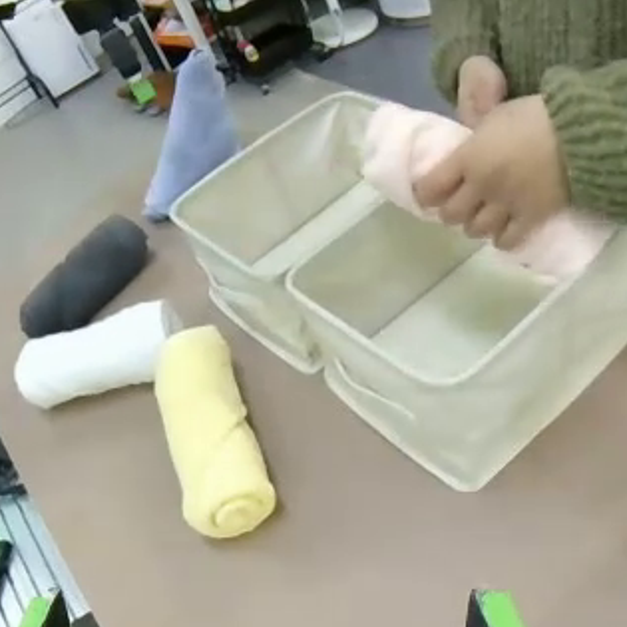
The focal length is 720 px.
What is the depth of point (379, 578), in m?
0.603
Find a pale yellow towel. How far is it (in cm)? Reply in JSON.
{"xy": [227, 496], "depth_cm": 62.6}
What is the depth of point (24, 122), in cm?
386.1
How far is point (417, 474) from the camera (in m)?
0.649
